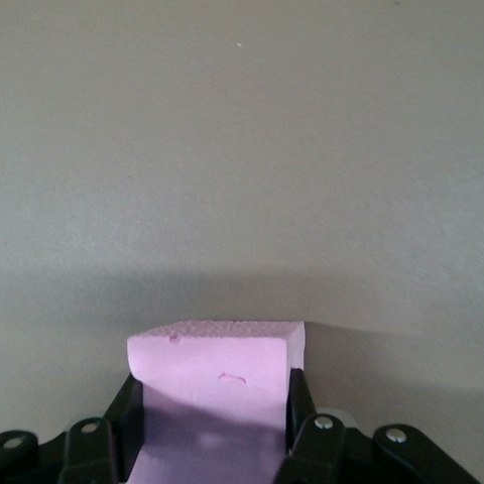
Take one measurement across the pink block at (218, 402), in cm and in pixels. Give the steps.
Actual size ≈ 5.2 cm
Opposite edges: (144, 402), (285, 402)
Size in pixels = 285 - 144 = 141 px
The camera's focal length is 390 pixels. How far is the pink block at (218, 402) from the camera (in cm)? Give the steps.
Depth = focal length * actual size / size in pixels = 390 * 5.2 / 141 = 14.4 cm
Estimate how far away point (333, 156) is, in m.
0.188
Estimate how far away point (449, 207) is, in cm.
17.3
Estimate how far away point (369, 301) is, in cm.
18.0
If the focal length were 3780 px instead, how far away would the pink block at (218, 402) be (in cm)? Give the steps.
Depth = focal length * actual size / size in pixels = 3780 * 5.2 / 141 = 139.4 cm
